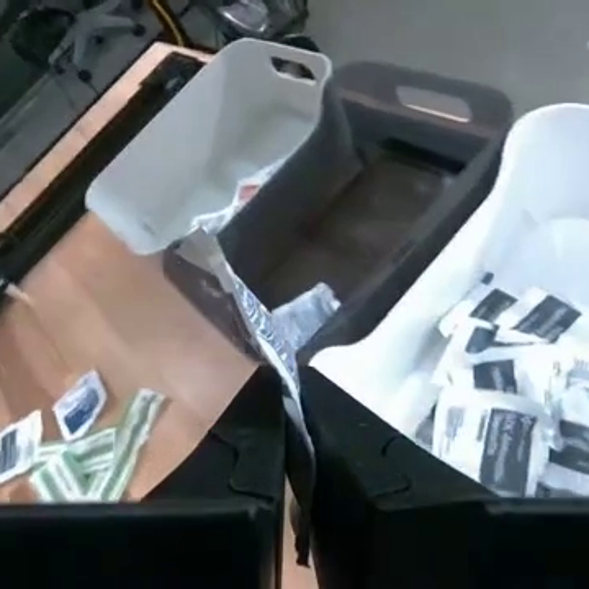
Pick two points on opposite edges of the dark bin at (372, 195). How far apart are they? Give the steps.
Real size ~ 16.7 cm
Edge pixels: (295, 295), (448, 79)
Apparent size = sqrt((448 - 295)**2 + (295 - 79)**2) = 265 px
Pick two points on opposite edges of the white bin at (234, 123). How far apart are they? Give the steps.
Real size ~ 9.2 cm
Edge pixels: (174, 99), (249, 174)
Apparent size = sqrt((249 - 174)**2 + (174 - 99)**2) = 106 px
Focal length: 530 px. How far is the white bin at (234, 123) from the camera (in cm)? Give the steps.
Distance from the camera = focal length * real size / apparent size = 530 * 9.2 / 106 = 46.0 cm
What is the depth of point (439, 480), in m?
0.06
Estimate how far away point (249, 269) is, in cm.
39.6
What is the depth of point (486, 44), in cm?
161.1
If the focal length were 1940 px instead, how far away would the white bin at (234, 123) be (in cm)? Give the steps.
Distance from the camera = focal length * real size / apparent size = 1940 * 9.2 / 106 = 168.4 cm
